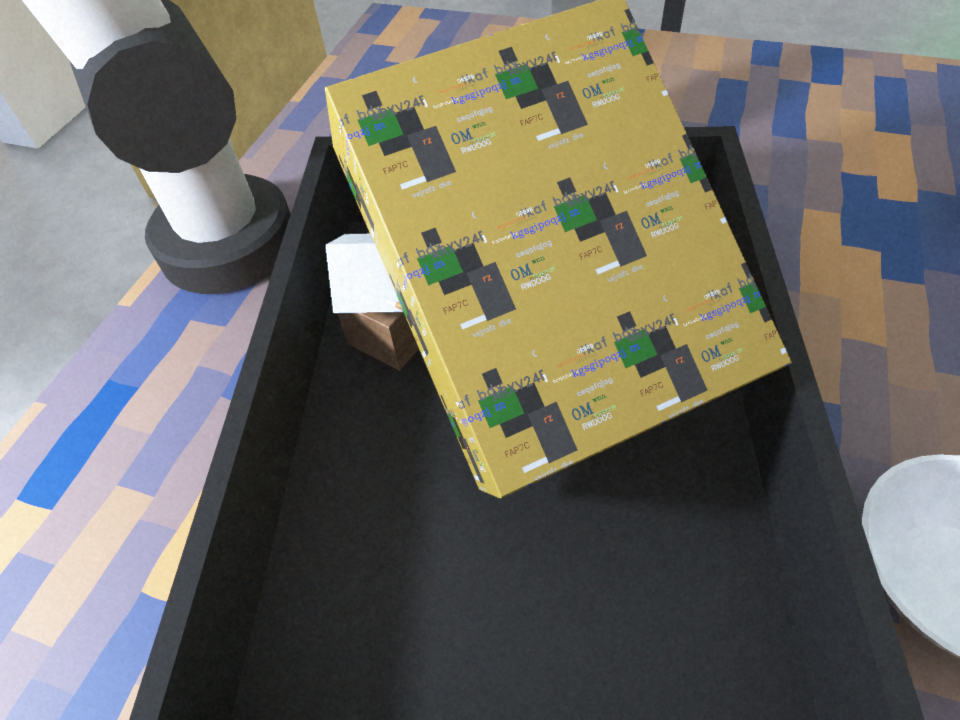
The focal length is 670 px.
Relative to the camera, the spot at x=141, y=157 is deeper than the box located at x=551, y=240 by 0.10 m.
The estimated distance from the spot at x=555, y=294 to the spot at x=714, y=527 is 0.17 m.
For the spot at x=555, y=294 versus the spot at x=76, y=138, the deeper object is the spot at x=76, y=138.
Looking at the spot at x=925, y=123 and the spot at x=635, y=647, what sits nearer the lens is the spot at x=635, y=647.
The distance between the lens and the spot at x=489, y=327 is 0.30 m.
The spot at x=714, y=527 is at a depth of 0.37 m.
